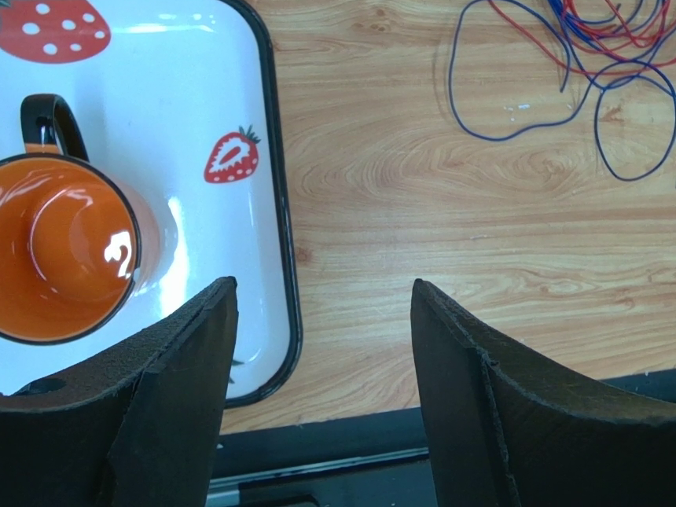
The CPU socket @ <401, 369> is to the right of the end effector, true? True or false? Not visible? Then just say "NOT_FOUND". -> NOT_FOUND
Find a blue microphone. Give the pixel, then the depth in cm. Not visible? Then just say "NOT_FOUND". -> NOT_FOUND
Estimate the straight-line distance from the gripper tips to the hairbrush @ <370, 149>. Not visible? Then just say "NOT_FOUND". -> NOT_FOUND
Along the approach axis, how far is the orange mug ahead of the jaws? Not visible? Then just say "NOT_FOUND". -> Around 10.4 cm to go.
